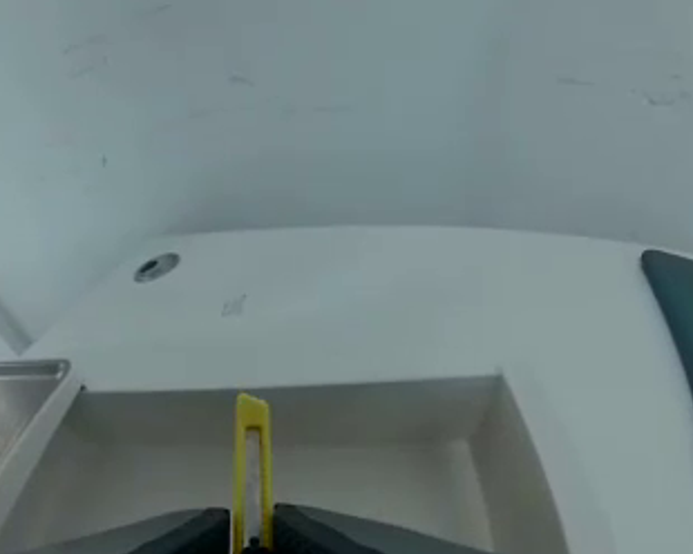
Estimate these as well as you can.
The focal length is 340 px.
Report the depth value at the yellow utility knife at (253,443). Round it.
10 cm

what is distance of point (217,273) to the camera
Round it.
35 cm

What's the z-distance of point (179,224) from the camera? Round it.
52 cm

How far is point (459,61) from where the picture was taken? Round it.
58 cm

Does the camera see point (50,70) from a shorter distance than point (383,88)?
yep

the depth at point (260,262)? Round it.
36 cm

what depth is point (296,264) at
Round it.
34 cm

